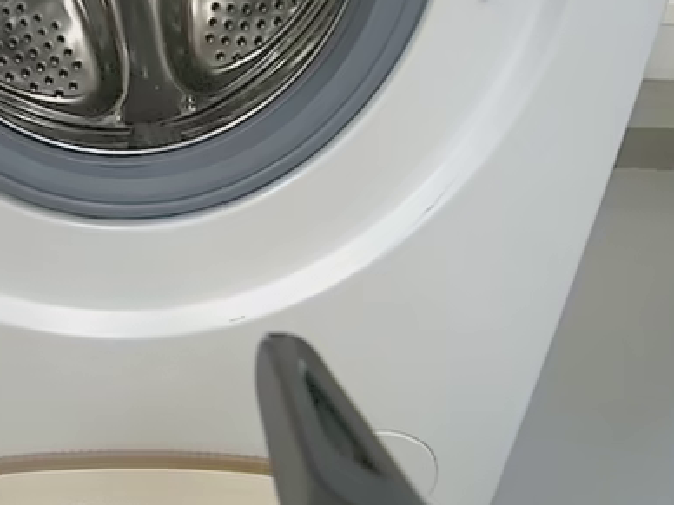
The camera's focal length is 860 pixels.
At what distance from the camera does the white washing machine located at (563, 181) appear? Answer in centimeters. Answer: around 54.7 centimeters
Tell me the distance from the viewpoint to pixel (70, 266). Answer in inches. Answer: around 20.0 inches
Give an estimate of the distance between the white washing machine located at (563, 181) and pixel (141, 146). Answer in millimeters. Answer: around 250 millimeters
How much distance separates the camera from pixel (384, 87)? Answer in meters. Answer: around 0.506 meters
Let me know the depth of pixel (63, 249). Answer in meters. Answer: around 0.501 meters
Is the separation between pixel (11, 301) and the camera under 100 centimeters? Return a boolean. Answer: true
